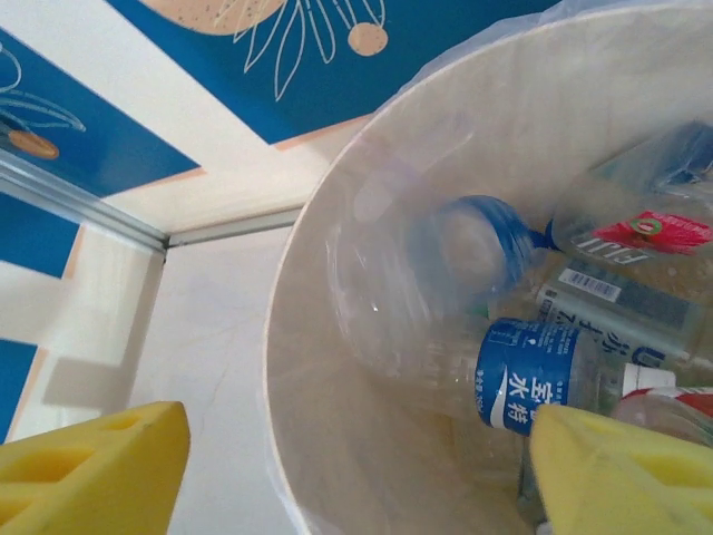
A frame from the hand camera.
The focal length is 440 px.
What's the distance to the point at (381, 410) from the camera position? [inches] Roughly is fine. Answer: 11
What's the distance to the point at (700, 350) from the camera position? [inches] Roughly is fine. Answer: 9
What's the distance to the point at (615, 133) from the camera position? [inches] Roughly is fine. Answer: 9
What's the distance to the point at (149, 515) from the camera position? [inches] Roughly is fine. Answer: 3
What's the distance to the point at (193, 79) from the camera position? [inches] Roughly is fine. Answer: 18
